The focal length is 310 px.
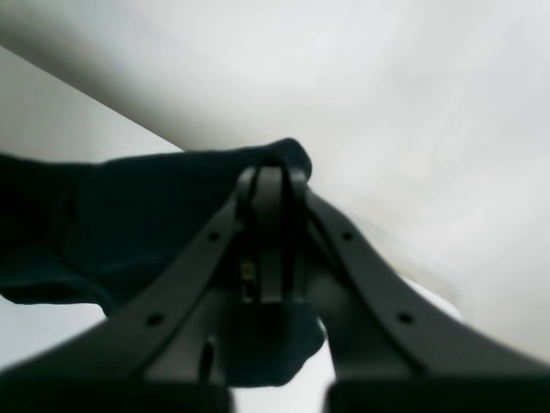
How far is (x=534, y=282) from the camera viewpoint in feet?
2.144

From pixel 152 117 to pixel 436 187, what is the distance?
0.646 m

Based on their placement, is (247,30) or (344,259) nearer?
(344,259)

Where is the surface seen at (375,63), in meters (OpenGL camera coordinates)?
(0.153, 0.217, -0.475)

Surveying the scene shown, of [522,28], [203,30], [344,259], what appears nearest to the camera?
[344,259]

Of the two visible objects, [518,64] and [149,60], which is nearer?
[518,64]

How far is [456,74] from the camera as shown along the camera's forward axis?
44.3 cm

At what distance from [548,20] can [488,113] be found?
0.127m

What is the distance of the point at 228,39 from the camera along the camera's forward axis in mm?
541

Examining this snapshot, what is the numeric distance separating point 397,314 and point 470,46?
1.601 ft

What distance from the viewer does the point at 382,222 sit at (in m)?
0.703

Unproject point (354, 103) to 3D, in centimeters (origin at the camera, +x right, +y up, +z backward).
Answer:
(13.5, 17.5, -53.1)

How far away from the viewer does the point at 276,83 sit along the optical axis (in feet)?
1.844

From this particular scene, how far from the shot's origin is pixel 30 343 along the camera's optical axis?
0.498 metres

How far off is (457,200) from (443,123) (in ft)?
0.561

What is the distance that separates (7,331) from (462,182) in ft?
2.621

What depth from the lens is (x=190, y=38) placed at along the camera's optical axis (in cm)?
56.8

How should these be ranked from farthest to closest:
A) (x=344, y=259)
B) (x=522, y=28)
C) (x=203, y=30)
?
(x=203, y=30) > (x=522, y=28) > (x=344, y=259)

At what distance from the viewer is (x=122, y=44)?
25.02 inches

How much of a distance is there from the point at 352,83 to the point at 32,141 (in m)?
0.607

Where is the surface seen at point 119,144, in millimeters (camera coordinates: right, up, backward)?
(-320, 128, -651)

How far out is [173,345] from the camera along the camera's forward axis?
0.055m
